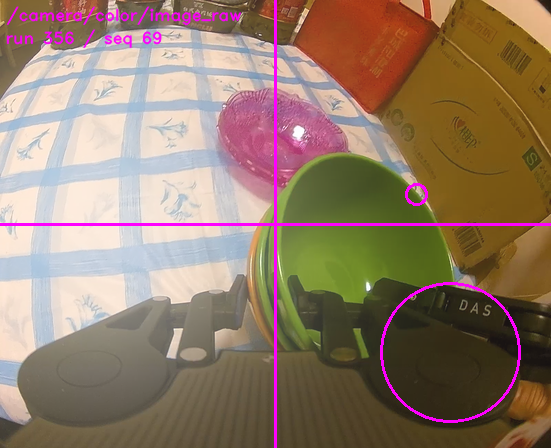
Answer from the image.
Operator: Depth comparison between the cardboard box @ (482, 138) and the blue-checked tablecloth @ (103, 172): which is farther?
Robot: That would be the cardboard box.
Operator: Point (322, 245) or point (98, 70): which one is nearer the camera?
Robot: The nearer one is point (322, 245).
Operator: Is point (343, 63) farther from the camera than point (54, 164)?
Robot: Yes
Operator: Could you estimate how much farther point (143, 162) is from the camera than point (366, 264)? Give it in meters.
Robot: Close to 0.088 metres.
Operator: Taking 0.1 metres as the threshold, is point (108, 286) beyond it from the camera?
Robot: Yes
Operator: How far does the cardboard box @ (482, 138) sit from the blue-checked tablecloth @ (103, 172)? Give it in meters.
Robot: About 0.570 metres.
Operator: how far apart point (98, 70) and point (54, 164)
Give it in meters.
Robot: 0.230 metres or so.
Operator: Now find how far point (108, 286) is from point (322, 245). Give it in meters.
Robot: Just about 0.200 metres.
